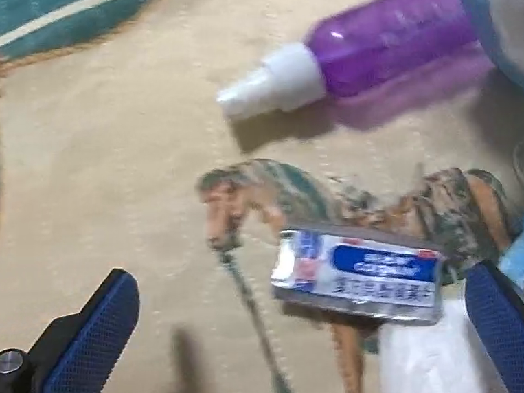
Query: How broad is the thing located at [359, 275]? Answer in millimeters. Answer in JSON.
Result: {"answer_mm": 26}
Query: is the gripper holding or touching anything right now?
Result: No, the gripper doesn't appear to be holding or touching anything.
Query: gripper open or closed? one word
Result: Open
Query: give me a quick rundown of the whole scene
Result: A silver box with a blue label and a purple bottle with a white cap lie on a beige patterned fabric. Something white sits at the lower right, and there are light blue items along the right edge. Two dark blue gripper fingers reach in from the bottom corners.
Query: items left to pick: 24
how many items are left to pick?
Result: There are 24 items left to pick.
